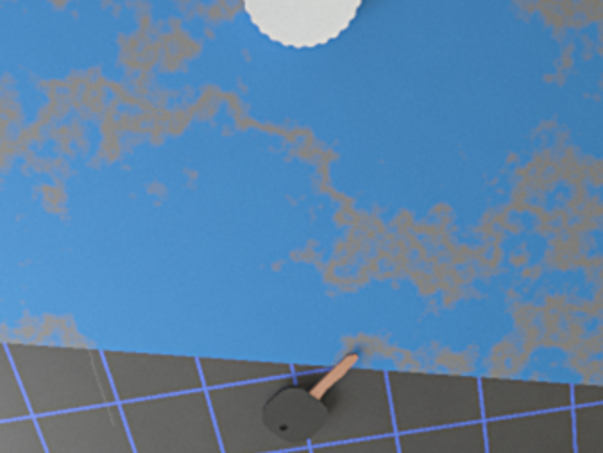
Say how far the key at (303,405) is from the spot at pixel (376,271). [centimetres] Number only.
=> 7.4
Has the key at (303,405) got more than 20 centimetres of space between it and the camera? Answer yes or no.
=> Yes.
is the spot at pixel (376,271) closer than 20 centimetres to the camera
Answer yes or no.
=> No.
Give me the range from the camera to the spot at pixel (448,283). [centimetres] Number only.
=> 35.5
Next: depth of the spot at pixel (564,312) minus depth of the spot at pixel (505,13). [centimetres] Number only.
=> 4.8
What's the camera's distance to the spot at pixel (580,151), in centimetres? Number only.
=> 33.2
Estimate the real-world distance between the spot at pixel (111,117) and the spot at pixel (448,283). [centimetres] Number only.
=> 15.6
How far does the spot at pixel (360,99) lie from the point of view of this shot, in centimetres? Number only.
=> 32.4
